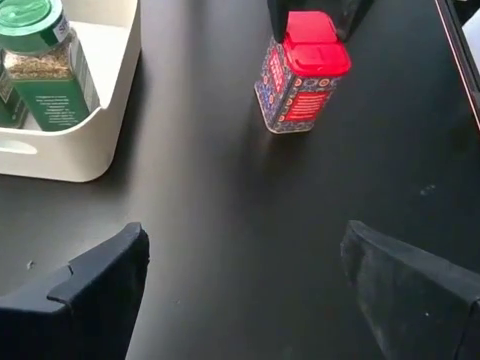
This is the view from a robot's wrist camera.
As the wrist camera sees it, which direction, left or right, takes the gripper away from contact with the green-lidded jar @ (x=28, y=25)? -> right
If this photo were printed and then turned round through a full circle, which side would the green-lidded jar be on, right or left? -> left
Where should a robot be, right or left of the white tray @ (x=68, y=155), to push it away from the side edge of the picture it's nearest? -> left
